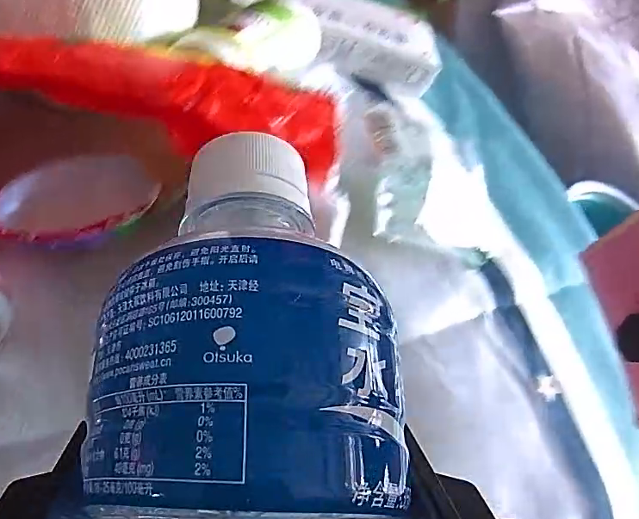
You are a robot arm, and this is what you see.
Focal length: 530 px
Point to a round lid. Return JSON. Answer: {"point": [74, 197]}
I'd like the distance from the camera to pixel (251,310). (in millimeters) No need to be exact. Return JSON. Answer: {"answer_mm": 85}
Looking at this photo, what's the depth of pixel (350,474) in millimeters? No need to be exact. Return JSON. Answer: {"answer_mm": 77}
